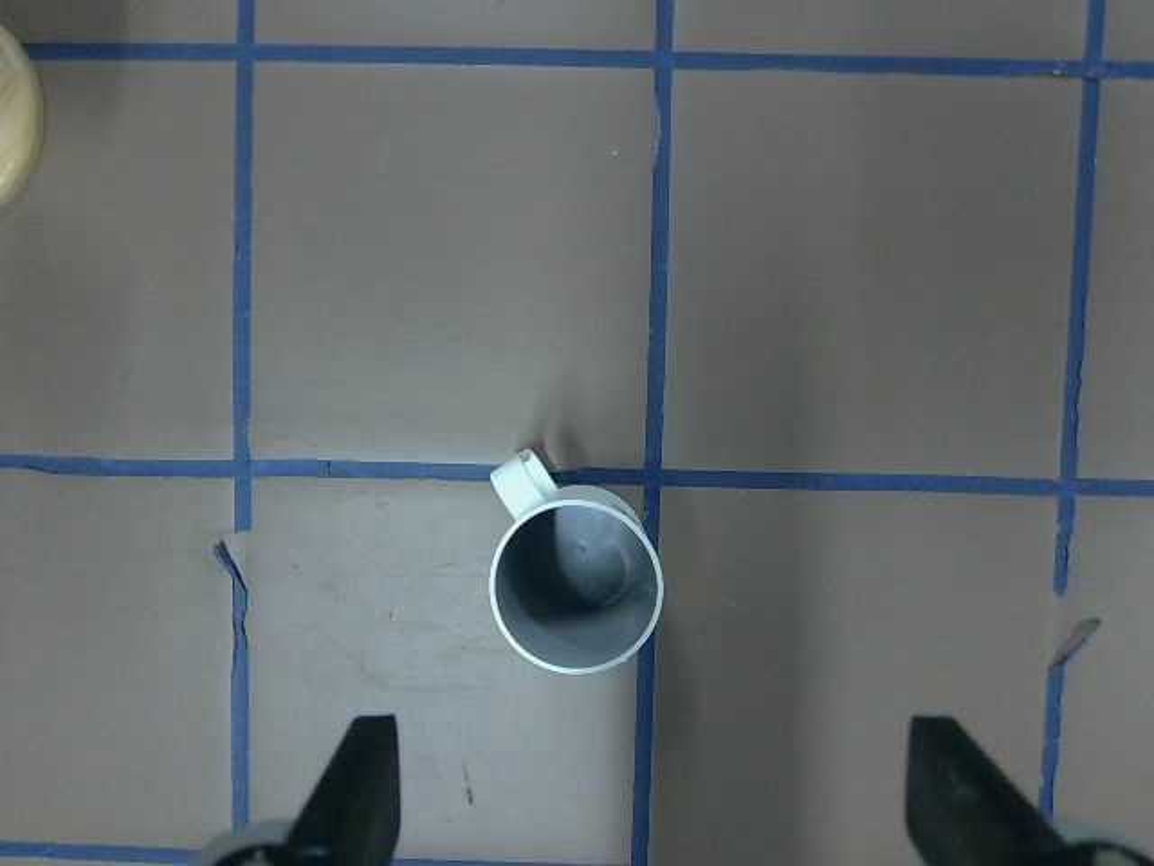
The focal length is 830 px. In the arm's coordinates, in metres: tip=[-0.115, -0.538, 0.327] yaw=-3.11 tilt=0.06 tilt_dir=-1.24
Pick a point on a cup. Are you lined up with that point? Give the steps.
Cup: pixel (574, 576)
Where the gripper would land: (614, 509)
Gap right in the picture ≈ -0.023 m
Gap up in the picture ≈ -0.040 m
Picture right, in the arm's axes = (cos(yaw), sin(yaw)) = (cos(-3.11), sin(-3.11)) = (-1.000, -0.032)
Picture up, in the arm's axes = (-sin(yaw), cos(yaw)) = (0.032, -1.000)
Move = gap right · picture right + gap up · picture up = -0.023 · (-1.000, -0.032) + (-0.040) · (0.032, -1.000) = (0.022, 0.041) m
Goal = tip + move = (-0.115, -0.538) + (0.022, 0.041) = (-0.093, -0.497) m
Distance to move = √(0.022² + 0.041²) = 0.047 m
Lined up (within 0.02 m)? 0.047 ≥ 0.02, so no
